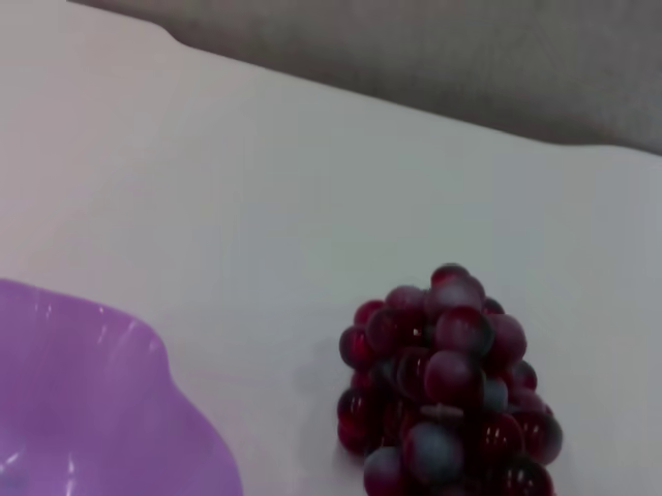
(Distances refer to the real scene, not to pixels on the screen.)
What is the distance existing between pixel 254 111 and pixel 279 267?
176mm

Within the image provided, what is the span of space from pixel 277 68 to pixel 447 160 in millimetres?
207

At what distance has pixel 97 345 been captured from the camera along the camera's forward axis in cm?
22.9

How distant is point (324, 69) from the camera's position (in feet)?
1.787

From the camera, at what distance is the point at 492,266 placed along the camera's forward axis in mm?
358

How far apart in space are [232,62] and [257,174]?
0.526 feet

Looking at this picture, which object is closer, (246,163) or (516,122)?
(246,163)

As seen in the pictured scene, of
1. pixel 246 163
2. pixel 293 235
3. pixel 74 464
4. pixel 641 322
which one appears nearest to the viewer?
pixel 74 464

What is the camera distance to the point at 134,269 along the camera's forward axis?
1.103 feet

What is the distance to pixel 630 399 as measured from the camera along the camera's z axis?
0.292 meters

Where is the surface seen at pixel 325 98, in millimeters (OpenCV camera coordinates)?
(-10, -119, 494)

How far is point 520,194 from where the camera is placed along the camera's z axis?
414mm

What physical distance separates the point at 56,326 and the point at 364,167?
0.804 feet

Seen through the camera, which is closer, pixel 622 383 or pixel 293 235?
pixel 622 383

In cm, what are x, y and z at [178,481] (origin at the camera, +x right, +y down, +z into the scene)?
(-5.1, 7.5, 20.4)

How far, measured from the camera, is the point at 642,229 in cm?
39.4

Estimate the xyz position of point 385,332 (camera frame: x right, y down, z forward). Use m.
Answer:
(0.018, 0.031, 0.237)

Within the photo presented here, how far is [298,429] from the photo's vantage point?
267 millimetres

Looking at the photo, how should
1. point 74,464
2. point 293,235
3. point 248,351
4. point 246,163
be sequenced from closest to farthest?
1. point 74,464
2. point 248,351
3. point 293,235
4. point 246,163

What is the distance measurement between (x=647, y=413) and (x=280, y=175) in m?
0.251

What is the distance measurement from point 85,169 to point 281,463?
24.7cm

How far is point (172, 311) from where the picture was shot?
315 millimetres
